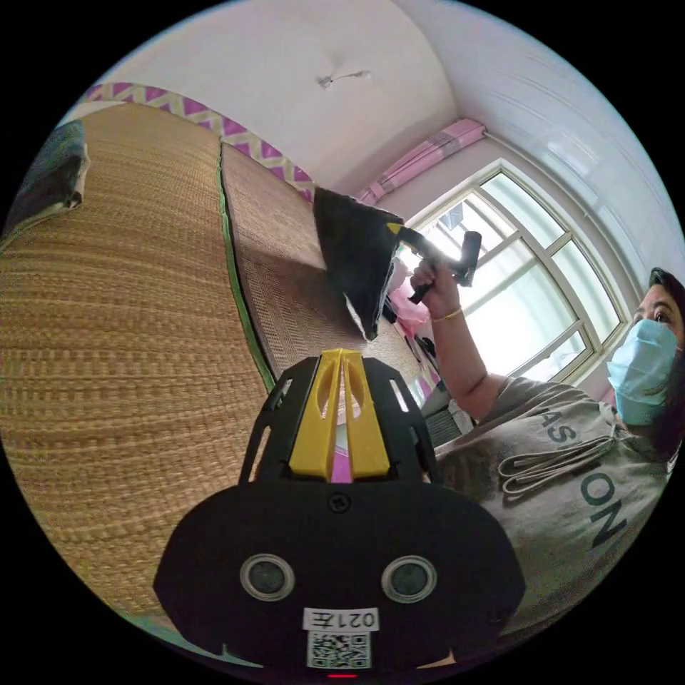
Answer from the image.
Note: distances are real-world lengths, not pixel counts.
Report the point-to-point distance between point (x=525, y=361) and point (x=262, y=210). 347.0 centimeters
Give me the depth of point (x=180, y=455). 17.6 centimeters
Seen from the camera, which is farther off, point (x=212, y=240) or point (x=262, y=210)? Point (x=262, y=210)
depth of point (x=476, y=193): 212.3 centimeters
